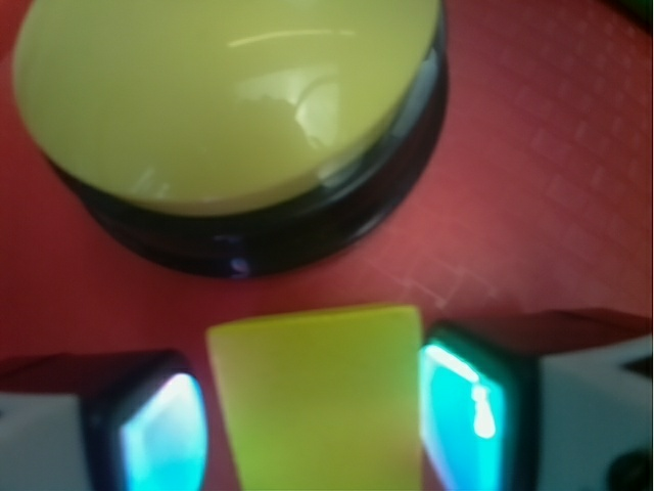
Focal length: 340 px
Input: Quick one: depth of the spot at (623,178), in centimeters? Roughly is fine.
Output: 7 cm from the camera.
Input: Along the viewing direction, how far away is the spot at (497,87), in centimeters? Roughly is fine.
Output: Around 8 cm.
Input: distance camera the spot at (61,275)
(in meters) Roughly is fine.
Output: I'd say 0.08 m.
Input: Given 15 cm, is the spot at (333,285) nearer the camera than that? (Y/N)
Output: Y
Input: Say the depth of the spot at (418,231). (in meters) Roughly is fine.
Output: Looks like 0.07 m.
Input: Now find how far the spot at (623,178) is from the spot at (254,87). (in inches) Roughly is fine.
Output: My estimate is 3 in.
